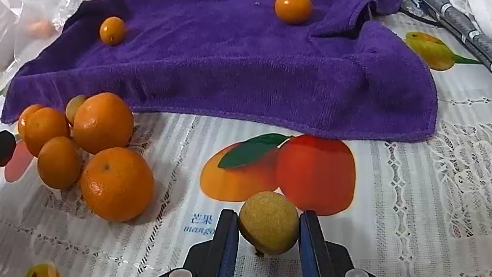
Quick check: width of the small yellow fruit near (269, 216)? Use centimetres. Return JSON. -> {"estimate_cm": 2.5}
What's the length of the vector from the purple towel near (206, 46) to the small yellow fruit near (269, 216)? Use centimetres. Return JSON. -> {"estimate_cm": 18.8}
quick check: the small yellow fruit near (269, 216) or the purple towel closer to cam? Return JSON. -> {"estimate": "small yellow fruit"}
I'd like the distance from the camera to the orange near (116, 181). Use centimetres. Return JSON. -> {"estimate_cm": 13.4}
